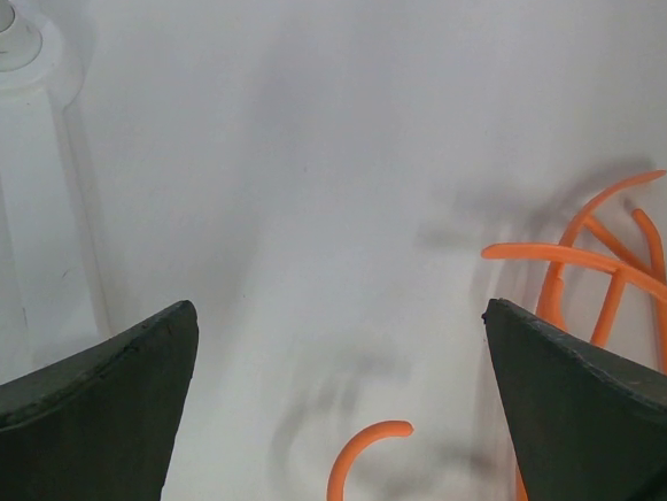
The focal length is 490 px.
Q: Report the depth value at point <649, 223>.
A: 0.28 meters
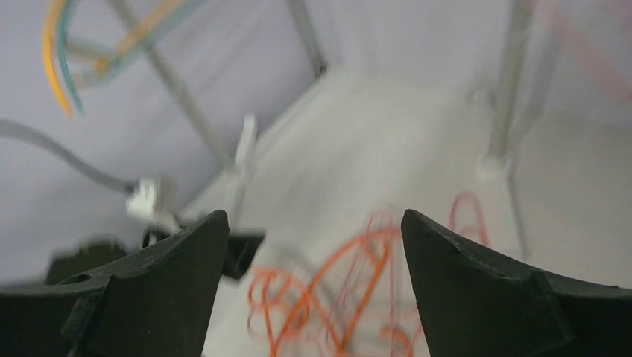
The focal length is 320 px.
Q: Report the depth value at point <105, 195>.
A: 0.67 meters
